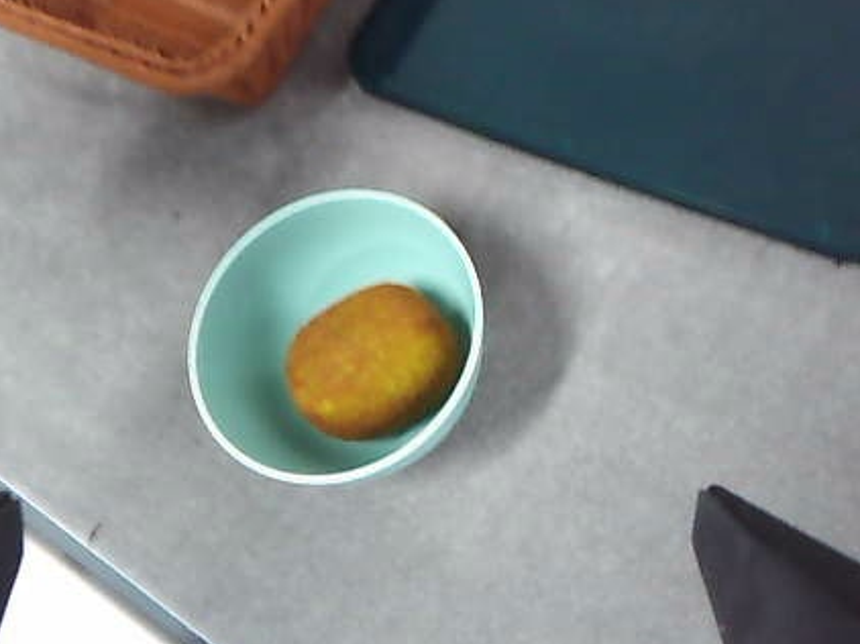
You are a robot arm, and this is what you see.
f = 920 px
alignment offset from the gripper's centerline to the dark teal tray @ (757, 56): 17 cm to the right and 3 cm up.
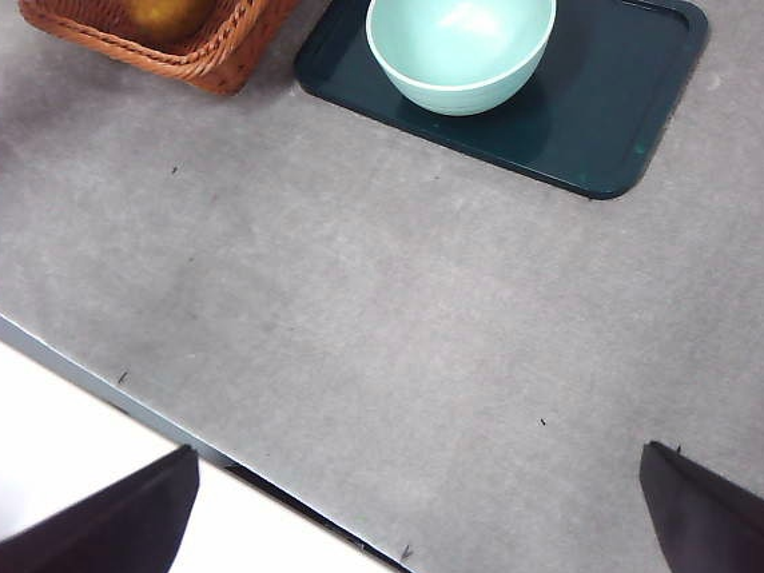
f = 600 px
alignment offset from the gripper's centerline to the dark tray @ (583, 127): 11 cm to the right and 4 cm up.
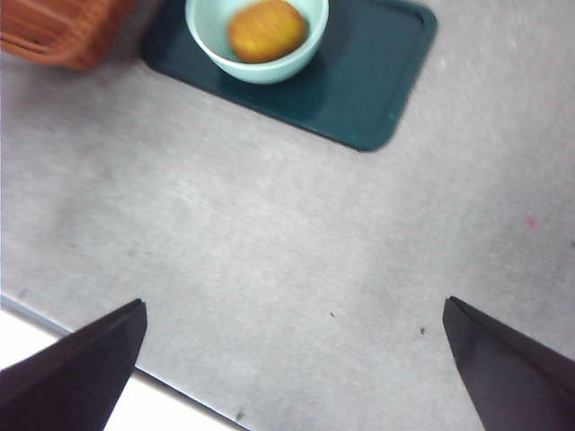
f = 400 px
alignment offset from the gripper's centerline to the bowl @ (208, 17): 8 cm to the left and 10 cm up.
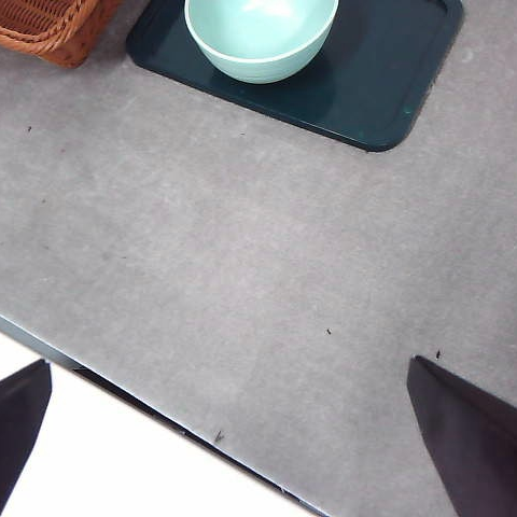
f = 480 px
alignment offset from the gripper's centerline to the bowl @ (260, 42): 3 cm to the right and 9 cm up.
